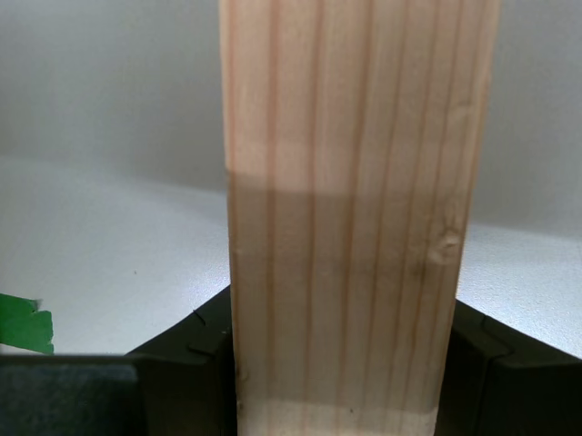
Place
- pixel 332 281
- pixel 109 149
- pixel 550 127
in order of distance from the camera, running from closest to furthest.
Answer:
pixel 332 281 < pixel 550 127 < pixel 109 149

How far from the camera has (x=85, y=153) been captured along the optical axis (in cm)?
13.1

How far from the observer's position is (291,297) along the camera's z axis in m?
0.07

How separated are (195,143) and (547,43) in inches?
4.38

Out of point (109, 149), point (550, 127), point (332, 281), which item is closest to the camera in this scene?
point (332, 281)

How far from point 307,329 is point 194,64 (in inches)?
3.71

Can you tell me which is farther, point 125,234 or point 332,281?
point 125,234

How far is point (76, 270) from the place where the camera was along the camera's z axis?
0.481 ft

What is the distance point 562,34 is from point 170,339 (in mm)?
127

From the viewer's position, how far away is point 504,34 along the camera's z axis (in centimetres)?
10.0

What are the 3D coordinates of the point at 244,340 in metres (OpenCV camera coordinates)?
(-0.010, 0.023, 0.068)

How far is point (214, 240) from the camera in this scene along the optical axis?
0.13 metres

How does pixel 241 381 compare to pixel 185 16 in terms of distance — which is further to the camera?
pixel 185 16

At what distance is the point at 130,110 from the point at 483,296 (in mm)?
140

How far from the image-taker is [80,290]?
0.15 m

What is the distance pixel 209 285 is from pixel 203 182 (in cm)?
4.1

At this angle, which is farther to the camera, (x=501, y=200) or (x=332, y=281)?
(x=501, y=200)

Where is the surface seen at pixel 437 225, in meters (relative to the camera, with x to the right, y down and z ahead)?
(0.024, 0.001, 0.061)

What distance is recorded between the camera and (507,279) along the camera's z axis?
0.12m

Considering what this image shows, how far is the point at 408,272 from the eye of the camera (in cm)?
6.3

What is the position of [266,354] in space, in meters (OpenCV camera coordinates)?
(-0.006, 0.026, 0.068)

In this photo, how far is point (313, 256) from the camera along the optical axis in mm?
63

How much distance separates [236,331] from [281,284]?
1.3cm
